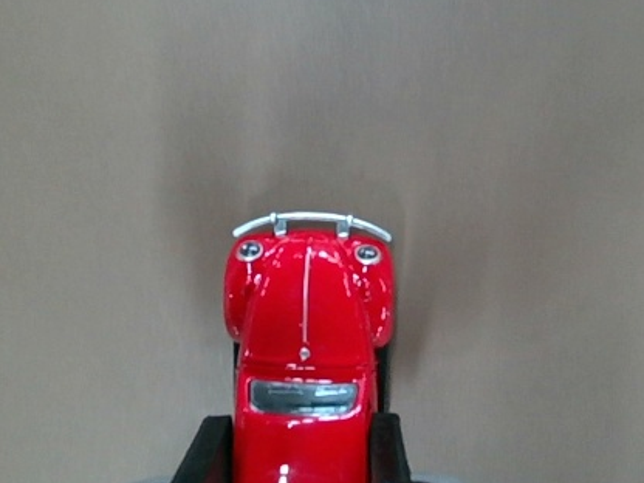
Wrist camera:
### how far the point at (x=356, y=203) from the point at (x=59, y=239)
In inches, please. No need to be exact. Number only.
3

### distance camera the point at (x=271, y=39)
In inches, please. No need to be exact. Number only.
6

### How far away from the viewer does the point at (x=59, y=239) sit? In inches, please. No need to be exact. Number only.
7

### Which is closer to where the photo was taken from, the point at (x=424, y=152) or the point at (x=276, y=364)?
point at (x=276, y=364)

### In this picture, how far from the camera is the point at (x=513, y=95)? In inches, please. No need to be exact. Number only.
6

